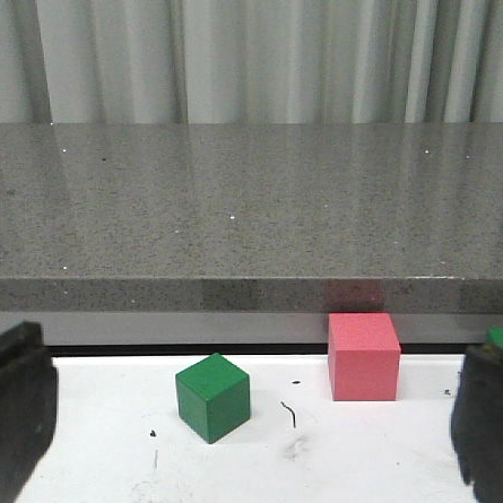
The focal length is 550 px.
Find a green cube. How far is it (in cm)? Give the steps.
Location: (214, 387)
Edge pixels: (193, 365), (235, 428)
Size in pixels = √((235 − 193)² + (428 − 365)²) = 76 px
Actual size ≈ 6.7 cm
Distance = focal length × actual size / size in pixels = 550 × 6.7 / 76 = 48.5 cm
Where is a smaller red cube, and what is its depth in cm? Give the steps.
Location: (364, 349)
Edge pixels: (365, 313), (365, 399)
Size in pixels = 399 − 313 = 86 px
Actual size ≈ 8.1 cm
Distance = focal length × actual size / size in pixels = 550 × 8.1 / 86 = 51.8 cm
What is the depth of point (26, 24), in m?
1.068
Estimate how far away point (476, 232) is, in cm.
63.8
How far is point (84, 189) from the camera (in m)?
0.777
